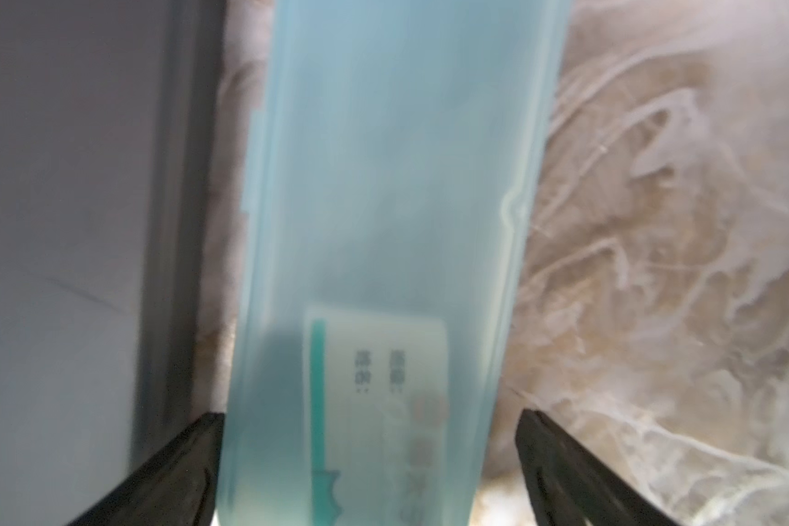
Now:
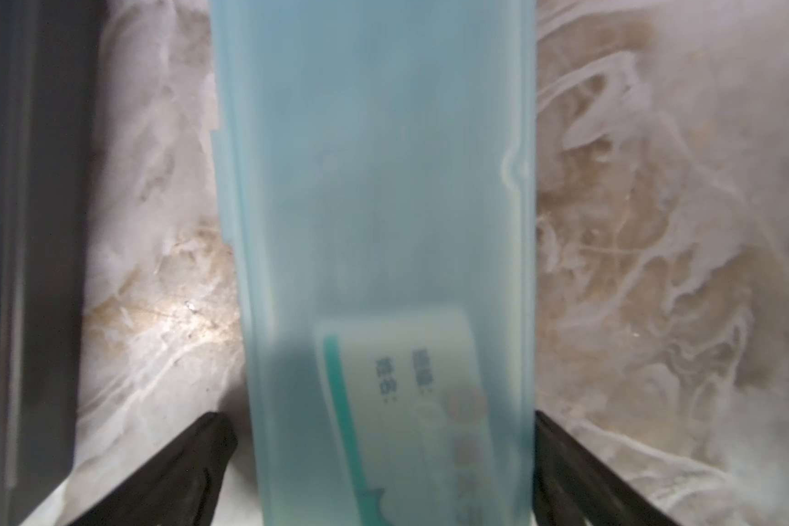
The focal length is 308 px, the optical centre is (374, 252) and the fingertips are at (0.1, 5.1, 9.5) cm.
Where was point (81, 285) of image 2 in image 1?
[195, 314]
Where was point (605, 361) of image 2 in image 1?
[673, 369]
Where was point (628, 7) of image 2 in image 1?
[688, 50]
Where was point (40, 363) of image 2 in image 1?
[175, 388]
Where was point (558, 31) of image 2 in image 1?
[625, 72]
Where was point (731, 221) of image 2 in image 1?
[785, 237]
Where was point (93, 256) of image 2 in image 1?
[205, 288]
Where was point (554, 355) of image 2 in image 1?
[626, 365]
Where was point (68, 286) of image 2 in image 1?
[191, 317]
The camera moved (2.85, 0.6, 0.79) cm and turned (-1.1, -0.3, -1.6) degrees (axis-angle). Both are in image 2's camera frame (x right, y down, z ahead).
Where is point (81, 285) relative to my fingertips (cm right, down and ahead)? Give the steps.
Same point in image 1: (195, 314)
Lens distortion: small
Corrected for the turn = (195, 314) rotated by (1.1, 0.3, 1.6) degrees = (196, 303)
Disparity in x = 196 - 81 = 115 px
Pixels from centre = 196 - 374 = -178 px
Depth = (focal length * move right - pixels from centre * move ahead) / disparity = (308 * 2.85 - (-178) * 0.79) / 115 = (877.8 - (-140.62)) / 115 = 1018.42 / 115 = 8.9 cm
Right of the camera = (x - centre x) * depth / focal length = (81 - 374) * 8.9 / 308 = -8.5 cm
Down from the camera = (y - centre y) * depth / focal length = (285 - 252) * 8.9 / 308 = 1.0 cm
From the fingertips = (right, down, depth) - fingertips = (-8.5, 1.0, 8.9) - (0.1, 5.1, 9.5) = (-8.6, -4.1, -0.6) cm
Between the fingers? no
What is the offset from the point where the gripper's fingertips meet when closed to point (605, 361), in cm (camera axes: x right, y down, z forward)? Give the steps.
Same point in image 1: (673, 369)
Lens distortion: small
Corrected for the turn = (673, 369) rotated by (1.1, 0.3, 1.6) degrees = (671, 371)
Disparity in x = 671 - 605 = 66 px
Pixels from centre = 671 - 374 = 297 px
Depth = (focal length * move right - pixels from centre * move ahead) / disparity = (308 * 2.85 - 297 * 0.79) / 66 = (877.8 - 234.63) / 66 = 643.17 / 66 = 9.7 cm
Right of the camera: about 7.3 cm
Down from the camera: about 3.2 cm
From the fingertips = (right, down, depth) - fingertips = (7.3, 3.2, 9.7) - (0.1, 5.1, 9.5) = (7.2, -1.9, 0.2) cm
Between the fingers? no
